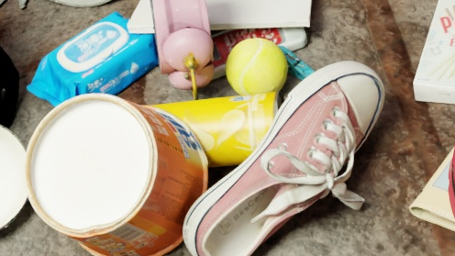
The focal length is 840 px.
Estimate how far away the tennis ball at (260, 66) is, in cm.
89.1
